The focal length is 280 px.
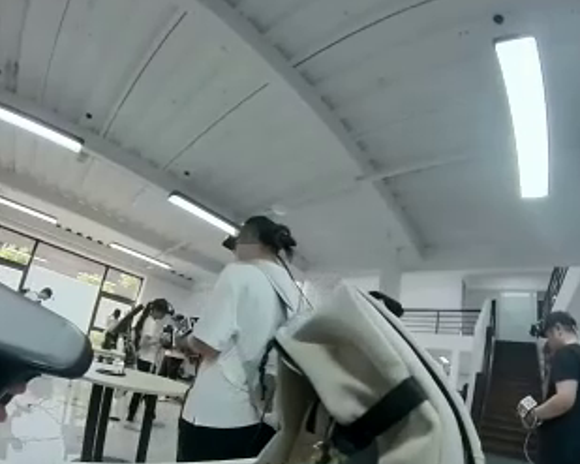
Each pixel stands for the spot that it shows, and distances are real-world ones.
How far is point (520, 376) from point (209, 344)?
252.63 inches

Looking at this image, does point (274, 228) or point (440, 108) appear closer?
point (274, 228)

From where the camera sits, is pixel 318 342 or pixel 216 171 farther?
pixel 216 171

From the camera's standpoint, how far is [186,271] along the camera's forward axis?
493.9 cm

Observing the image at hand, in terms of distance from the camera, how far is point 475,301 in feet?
20.109

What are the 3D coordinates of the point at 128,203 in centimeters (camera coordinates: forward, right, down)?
(392.5, -232.2, -51.7)

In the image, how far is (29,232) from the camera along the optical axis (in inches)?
165.31

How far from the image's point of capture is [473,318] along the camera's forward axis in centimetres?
614.1

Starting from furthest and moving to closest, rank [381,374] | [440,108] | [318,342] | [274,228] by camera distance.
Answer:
[440,108] → [274,228] → [318,342] → [381,374]

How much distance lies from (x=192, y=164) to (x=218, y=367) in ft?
8.537

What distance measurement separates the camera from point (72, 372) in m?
0.110

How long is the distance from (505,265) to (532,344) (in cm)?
424.1

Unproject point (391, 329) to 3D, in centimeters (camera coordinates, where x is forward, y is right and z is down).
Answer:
(26.6, 10.5, 9.4)

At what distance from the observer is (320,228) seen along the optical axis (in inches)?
145.38

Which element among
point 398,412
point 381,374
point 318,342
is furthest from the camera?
point 318,342

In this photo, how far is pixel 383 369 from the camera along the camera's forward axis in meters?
0.233

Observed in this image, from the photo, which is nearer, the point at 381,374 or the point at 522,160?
the point at 381,374

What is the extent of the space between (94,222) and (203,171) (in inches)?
98.69

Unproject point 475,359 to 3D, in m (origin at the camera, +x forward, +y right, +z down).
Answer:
(4.093, 3.310, 2.000)

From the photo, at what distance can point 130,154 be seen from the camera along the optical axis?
2.903 m

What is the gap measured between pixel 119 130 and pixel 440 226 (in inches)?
135.49

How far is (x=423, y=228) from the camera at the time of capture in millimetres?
3150

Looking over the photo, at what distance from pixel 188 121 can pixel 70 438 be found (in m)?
2.967
